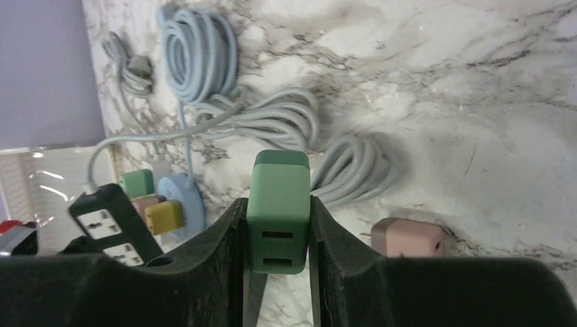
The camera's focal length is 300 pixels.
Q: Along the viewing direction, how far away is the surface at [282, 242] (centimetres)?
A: Approximately 11.9 cm.
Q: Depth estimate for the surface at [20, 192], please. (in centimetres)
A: Maybe 66.9 cm.
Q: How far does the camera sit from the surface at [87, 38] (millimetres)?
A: Close to 737 mm.
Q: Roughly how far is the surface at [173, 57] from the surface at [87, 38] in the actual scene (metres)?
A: Somewhere around 0.566 m.
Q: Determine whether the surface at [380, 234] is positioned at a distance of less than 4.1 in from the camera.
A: no
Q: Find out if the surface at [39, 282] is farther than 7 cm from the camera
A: no
